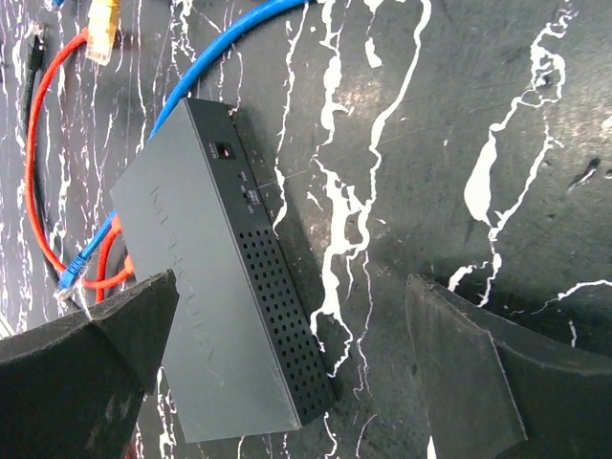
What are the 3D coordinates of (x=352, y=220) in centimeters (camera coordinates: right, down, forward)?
(1.9, -0.4, 17.0)

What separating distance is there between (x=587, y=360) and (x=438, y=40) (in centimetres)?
11.1

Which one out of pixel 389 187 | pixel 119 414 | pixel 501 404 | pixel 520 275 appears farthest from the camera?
pixel 389 187

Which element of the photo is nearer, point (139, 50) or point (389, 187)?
point (389, 187)

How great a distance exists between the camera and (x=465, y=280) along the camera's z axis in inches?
5.57

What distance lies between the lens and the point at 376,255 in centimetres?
16.4

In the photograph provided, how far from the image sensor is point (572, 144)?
0.383 feet

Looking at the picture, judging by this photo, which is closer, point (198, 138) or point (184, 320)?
point (198, 138)

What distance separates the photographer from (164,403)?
297 mm

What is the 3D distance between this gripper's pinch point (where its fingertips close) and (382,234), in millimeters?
42

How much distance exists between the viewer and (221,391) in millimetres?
202

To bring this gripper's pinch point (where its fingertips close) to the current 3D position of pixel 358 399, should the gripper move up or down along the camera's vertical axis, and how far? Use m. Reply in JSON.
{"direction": "down", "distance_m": 0.054}

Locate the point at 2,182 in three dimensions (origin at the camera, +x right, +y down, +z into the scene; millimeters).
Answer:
(-386, -60, 526)

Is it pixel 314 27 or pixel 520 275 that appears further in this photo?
pixel 314 27

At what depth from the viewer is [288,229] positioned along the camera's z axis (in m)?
0.195

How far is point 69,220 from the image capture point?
383 millimetres

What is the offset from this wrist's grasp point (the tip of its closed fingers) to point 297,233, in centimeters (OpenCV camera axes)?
(0.3, -1.7, 4.3)

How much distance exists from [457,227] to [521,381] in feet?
0.259

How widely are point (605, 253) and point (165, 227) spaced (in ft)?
0.625

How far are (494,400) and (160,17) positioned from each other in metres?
0.264

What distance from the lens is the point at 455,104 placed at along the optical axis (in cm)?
13.8

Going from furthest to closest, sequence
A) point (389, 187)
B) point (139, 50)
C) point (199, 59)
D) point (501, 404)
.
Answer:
point (139, 50) → point (199, 59) → point (389, 187) → point (501, 404)

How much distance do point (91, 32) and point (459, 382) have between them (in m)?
0.256

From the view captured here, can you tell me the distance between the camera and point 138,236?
0.242 m

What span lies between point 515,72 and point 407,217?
58 millimetres

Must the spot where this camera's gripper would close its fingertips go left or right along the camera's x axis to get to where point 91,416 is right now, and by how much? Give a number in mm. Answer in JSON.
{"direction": "left", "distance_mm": 41}

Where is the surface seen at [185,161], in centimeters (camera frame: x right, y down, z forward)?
(-5.8, -3.3, 20.1)
